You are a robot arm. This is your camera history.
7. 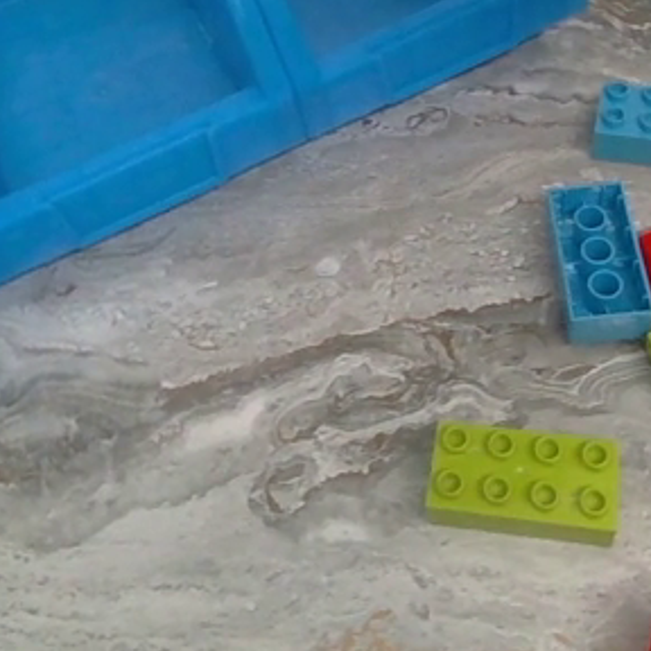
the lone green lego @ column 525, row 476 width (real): 0.03 m
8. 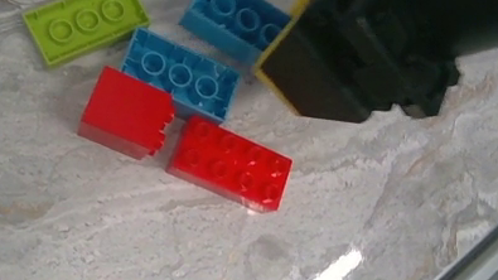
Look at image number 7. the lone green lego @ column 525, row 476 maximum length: 0.06 m
